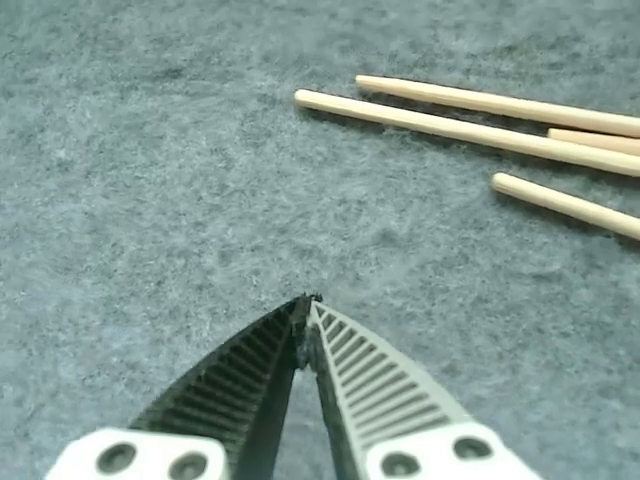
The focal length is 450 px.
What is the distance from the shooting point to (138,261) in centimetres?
17.1

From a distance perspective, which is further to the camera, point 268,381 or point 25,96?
point 25,96

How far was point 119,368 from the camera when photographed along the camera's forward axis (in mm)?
166

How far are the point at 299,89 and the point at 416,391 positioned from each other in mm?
118

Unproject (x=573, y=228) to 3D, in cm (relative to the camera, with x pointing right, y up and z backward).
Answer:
(7.7, 0.4, -13.7)

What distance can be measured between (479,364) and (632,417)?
4.2cm

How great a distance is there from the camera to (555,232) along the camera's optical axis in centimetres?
13.8

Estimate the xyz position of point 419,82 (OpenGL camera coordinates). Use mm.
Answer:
(34, 54, -155)

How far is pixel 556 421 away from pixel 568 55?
113mm

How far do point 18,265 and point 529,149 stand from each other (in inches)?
7.71

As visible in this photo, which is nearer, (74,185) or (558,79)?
(558,79)

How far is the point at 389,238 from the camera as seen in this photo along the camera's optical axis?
0.491ft

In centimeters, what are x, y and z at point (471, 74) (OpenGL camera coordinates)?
(5.1, 5.6, -15.2)

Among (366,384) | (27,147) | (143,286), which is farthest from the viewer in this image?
(27,147)

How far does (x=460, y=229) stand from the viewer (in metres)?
0.145

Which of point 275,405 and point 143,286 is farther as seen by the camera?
point 143,286

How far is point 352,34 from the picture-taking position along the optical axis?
0.540 ft

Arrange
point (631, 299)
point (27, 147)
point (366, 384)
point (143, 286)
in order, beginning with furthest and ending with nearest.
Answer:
point (27, 147), point (143, 286), point (631, 299), point (366, 384)

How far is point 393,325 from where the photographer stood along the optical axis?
0.475 ft

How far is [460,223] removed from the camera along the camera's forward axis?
14.5 centimetres

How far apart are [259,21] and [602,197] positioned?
136 millimetres

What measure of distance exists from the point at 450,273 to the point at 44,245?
157mm

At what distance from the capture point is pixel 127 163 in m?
0.179
